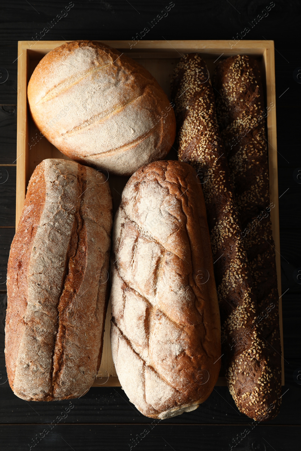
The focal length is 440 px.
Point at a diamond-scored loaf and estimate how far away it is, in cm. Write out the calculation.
Position in the image: (164, 292)
Endpoints: (161, 161), (166, 417)
Apparent size = sqrt((166 - 161)**2 + (417 - 161)**2) = 256 px
Real size ~ 27.2 cm
Distance = focal length * real size / apparent size = 440 * 27.2 / 256 = 46.8 cm
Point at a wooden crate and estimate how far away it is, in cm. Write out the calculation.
Position in the image: (162, 72)
Endpoints: (16, 223), (221, 42)
Apparent size = sqrt((221 - 16)**2 + (223 - 42)**2) = 273 px
Real size ~ 34.5 cm
Distance = focal length * real size / apparent size = 440 * 34.5 / 273 = 55.6 cm
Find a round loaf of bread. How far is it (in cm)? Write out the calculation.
Position in the image: (100, 107)
Endpoints: (37, 66), (168, 150)
Apparent size = sqrt((168 - 37)**2 + (150 - 66)**2) = 156 px
Real size ~ 17.8 cm
Distance = focal length * real size / apparent size = 440 * 17.8 / 156 = 50.2 cm
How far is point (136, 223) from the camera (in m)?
0.489
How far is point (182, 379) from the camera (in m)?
0.448
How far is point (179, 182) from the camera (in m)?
0.482
